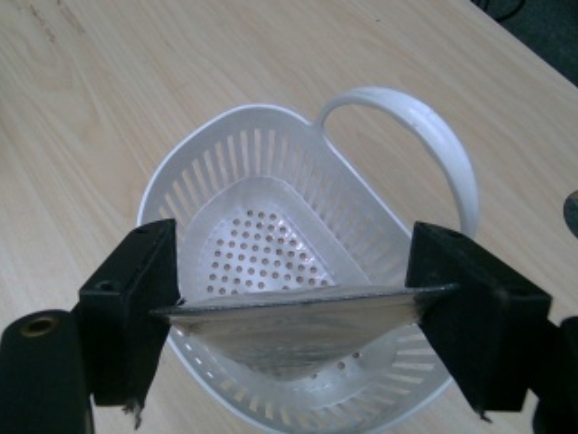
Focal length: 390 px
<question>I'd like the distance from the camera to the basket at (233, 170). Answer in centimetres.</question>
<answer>Seen from the camera, the basket at (233, 170) lies at a depth of 24.8cm.</answer>
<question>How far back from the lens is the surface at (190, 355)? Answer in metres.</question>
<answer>In this image, the depth of the surface at (190, 355) is roughly 0.174m.</answer>
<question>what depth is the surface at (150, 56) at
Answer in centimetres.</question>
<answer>The surface at (150, 56) lies at roughly 33.6cm from the camera.</answer>
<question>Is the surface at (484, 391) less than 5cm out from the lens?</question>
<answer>nope</answer>
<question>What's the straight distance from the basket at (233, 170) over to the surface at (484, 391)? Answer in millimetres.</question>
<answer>distance from the basket at (233, 170) to the surface at (484, 391) is roughly 197mm</answer>
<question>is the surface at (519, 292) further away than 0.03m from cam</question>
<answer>yep</answer>
